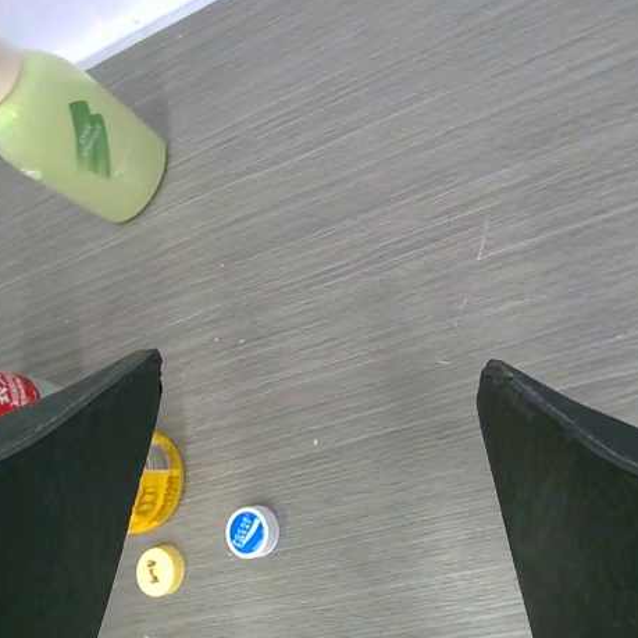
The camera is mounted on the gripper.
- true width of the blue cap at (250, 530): 34 millimetres.
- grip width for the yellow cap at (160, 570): 32 millimetres.
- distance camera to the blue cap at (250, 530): 330 millimetres.
